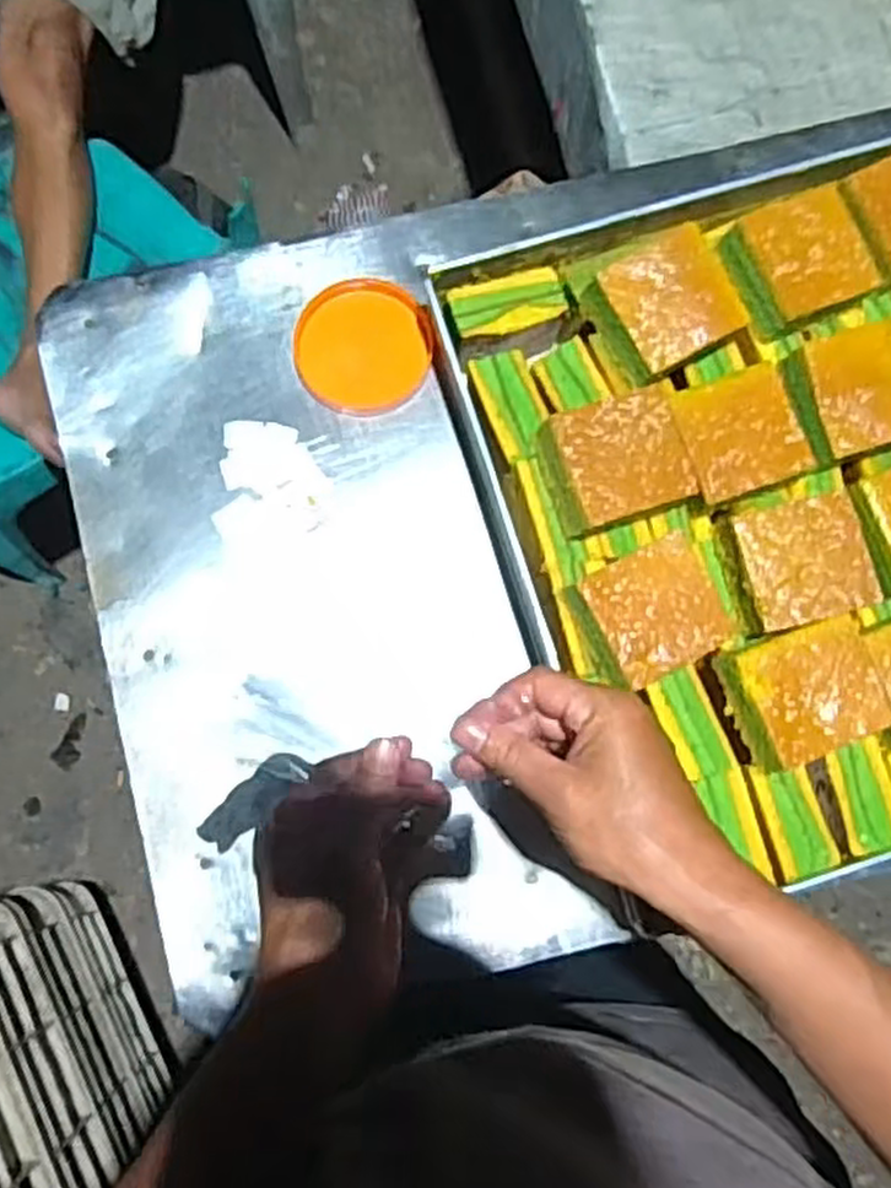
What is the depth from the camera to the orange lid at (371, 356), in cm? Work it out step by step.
Opposite edges: (292, 347), (433, 347)
True span parallel to the image plane ≈ 10.2 cm
Apparent span = 433 − 292 = 141 px
Focal length ≈ 920 px
Distance = focal length × true span ÷ apparent span = 920 × 10.2 ÷ 141 = 66.6 cm
